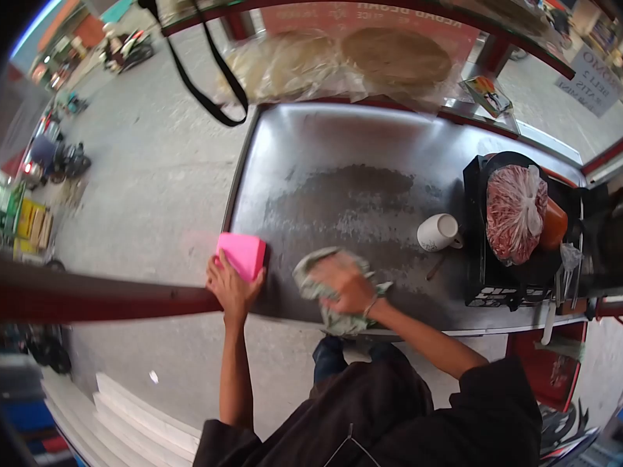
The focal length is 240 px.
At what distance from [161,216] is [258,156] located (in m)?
1.79

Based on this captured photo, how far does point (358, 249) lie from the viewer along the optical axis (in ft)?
1.90

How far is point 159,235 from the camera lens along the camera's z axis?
188.1cm

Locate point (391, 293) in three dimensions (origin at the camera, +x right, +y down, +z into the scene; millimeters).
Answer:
(195, 147, 549)

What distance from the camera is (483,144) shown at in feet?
2.00

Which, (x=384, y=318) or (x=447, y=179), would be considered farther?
(x=447, y=179)

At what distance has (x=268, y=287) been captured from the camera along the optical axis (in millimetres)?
574

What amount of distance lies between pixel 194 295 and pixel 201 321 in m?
1.36

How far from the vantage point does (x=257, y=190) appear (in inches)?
25.44

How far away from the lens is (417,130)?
0.64 m

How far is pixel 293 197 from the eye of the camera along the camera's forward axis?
630 mm

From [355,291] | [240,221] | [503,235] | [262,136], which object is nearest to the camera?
[503,235]

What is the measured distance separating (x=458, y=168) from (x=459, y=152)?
60 millimetres

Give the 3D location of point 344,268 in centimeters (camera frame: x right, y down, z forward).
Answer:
(7.6, 7.9, 54.2)

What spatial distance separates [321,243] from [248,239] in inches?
7.21

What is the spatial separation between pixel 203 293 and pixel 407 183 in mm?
579

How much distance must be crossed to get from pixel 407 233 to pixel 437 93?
354 millimetres

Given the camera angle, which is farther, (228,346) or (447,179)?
(447,179)

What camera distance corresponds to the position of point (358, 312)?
521 mm

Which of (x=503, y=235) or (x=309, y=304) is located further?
(x=309, y=304)

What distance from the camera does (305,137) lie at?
0.67 m

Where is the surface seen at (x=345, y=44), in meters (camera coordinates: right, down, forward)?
(0.059, -0.369, 0.356)

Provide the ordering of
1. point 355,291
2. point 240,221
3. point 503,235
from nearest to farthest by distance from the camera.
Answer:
point 503,235 < point 355,291 < point 240,221
